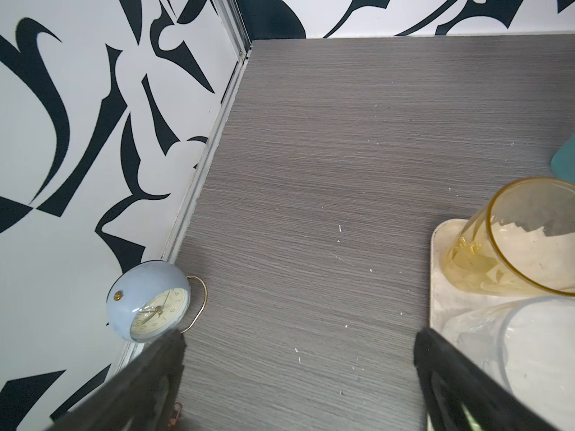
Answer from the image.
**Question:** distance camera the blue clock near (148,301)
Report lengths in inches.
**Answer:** Seen from the camera, the blue clock near (148,301) lies at a depth of 10.8in.

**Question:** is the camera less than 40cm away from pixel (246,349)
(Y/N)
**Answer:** Y.

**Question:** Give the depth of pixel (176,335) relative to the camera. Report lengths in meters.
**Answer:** Pixel (176,335) has a depth from the camera of 0.090m.

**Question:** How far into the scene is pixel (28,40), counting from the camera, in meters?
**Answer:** In this image, the depth of pixel (28,40) is roughly 0.233m.

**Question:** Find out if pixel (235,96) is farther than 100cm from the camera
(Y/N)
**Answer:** N.

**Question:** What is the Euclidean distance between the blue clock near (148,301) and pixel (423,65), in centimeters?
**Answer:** Taking depth into account, the blue clock near (148,301) and pixel (423,65) are 53.5cm apart.

